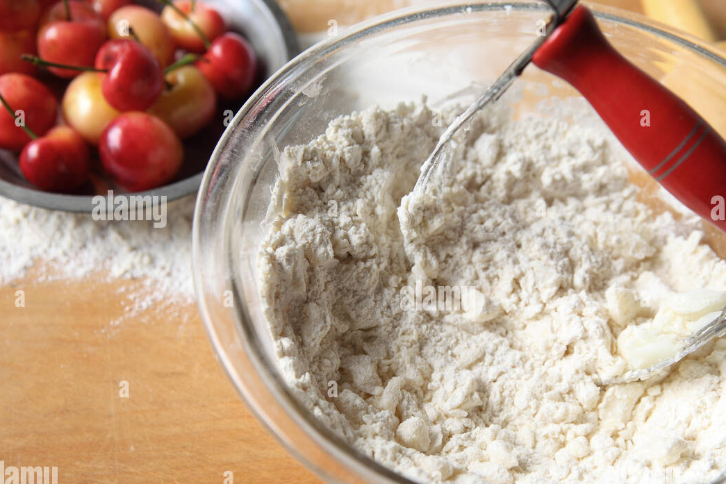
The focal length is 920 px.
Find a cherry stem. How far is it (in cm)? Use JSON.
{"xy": [58, 64], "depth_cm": 32.3}
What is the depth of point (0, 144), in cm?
32.4
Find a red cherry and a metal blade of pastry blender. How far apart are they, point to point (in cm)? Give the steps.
Red cherry: at (140, 151), depth ≈ 31.1 cm
Metal blade of pastry blender: at (716, 328), depth ≈ 26.0 cm
Gap across the image ≈ 18.8 cm
Depth gap = 31.1 - 26.0 = 5.1 cm
Total distance = √(gap across the image² + depth gap²) = √(18.8² + 5.1²) = 19.5 cm
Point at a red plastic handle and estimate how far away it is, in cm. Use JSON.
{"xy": [681, 150], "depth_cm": 23.4}
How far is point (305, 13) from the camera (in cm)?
36.2
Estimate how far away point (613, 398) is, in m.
0.272
